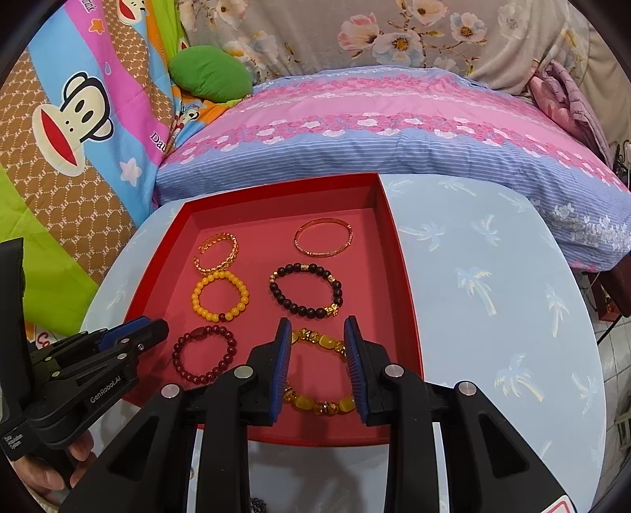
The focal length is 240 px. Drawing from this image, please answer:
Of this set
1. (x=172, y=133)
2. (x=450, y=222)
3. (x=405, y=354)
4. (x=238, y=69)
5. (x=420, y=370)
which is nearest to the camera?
(x=420, y=370)

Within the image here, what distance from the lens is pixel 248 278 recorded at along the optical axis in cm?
24.2

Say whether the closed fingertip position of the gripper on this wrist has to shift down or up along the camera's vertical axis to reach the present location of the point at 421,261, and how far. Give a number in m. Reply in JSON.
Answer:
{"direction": "up", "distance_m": 0.040}

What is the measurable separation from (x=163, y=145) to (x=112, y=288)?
0.364 metres

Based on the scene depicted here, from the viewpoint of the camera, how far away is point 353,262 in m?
0.231

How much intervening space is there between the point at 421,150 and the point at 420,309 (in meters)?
0.259

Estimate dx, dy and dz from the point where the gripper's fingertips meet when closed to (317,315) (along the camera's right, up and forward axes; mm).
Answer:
(0, -5, 69)

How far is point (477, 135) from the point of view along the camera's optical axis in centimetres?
32.6

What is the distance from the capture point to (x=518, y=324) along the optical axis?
0.510ft

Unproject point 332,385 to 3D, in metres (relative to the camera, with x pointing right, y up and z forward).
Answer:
(0.012, -0.087, 0.162)

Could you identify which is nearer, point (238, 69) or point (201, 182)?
point (201, 182)

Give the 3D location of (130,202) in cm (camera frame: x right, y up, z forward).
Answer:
(-35.6, 12.0, 35.6)

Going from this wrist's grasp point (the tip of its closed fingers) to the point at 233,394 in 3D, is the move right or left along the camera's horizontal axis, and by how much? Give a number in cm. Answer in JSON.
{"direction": "left", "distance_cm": 2.7}

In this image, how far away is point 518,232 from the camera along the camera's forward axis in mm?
217

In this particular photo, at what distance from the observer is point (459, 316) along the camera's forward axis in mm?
176

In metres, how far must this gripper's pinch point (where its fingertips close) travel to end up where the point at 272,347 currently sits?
0.039

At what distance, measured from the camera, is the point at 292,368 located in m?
0.176

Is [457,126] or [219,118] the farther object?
[219,118]

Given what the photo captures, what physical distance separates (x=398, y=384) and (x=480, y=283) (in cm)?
17.4

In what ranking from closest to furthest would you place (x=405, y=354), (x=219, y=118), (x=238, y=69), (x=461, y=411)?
(x=461, y=411) < (x=405, y=354) < (x=219, y=118) < (x=238, y=69)

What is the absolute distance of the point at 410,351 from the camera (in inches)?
5.40

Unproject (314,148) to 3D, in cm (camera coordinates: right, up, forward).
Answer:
(-0.4, 18.4, 35.3)

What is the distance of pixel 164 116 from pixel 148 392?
0.628 m

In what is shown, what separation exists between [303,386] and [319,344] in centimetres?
3.6

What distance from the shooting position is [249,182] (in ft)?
1.329

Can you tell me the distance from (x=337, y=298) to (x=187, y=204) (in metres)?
0.225
